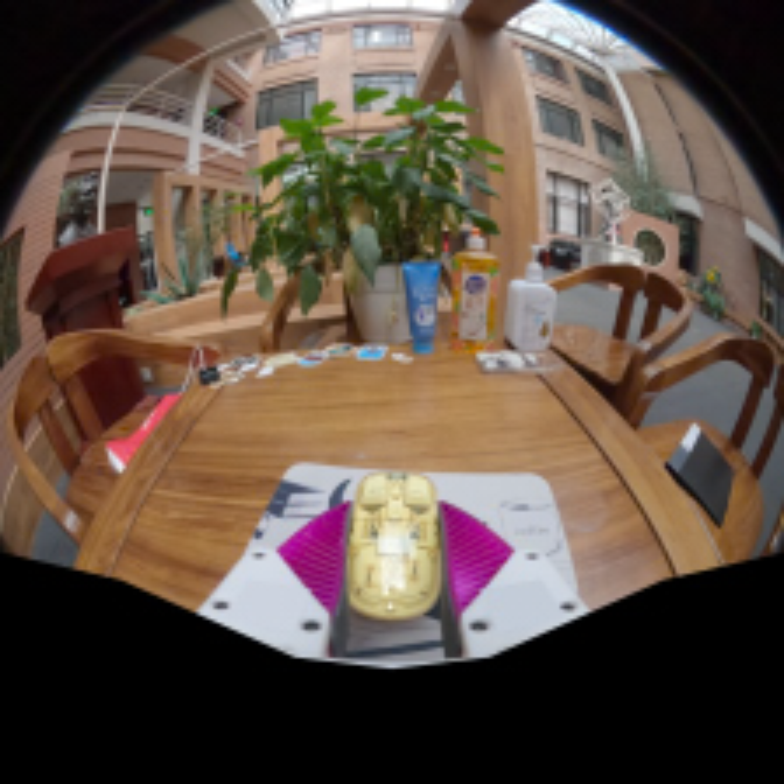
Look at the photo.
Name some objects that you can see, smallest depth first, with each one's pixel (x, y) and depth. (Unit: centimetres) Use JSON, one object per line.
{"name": "orange liquid soap bottle", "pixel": [474, 271], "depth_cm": 45.8}
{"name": "blue squeeze tube", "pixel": [421, 278], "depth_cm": 47.5}
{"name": "white pump bottle", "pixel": [530, 313], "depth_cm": 49.2}
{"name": "green potted plant", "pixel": [348, 204], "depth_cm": 76.5}
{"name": "wooden chair", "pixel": [600, 358], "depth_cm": 87.3}

